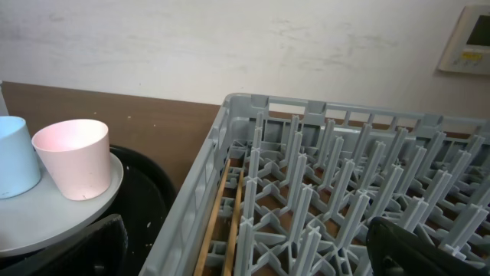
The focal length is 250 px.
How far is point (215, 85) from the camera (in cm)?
61.0
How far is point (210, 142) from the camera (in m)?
0.279
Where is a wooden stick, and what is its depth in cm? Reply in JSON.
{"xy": [203, 253], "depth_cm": 24.8}
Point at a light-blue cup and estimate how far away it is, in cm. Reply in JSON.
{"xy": [19, 167], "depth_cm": 30.5}
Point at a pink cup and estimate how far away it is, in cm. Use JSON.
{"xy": [86, 161], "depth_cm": 28.2}
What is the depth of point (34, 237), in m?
0.270
